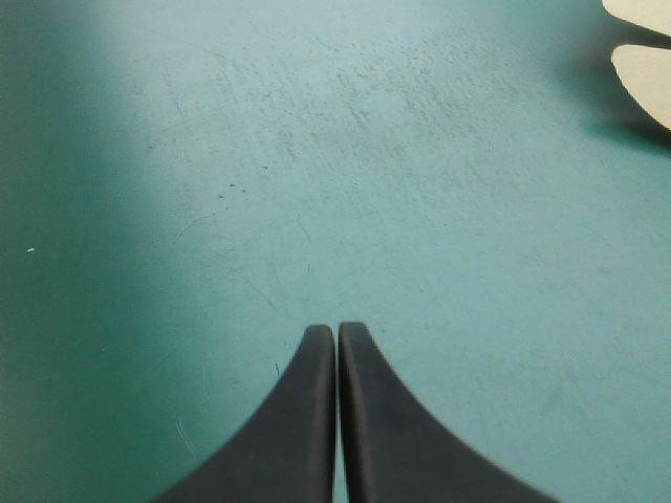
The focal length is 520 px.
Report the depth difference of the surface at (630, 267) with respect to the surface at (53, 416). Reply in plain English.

Seen from the camera, the surface at (630, 267) lies further off than the surface at (53, 416) by about 2.8 inches.

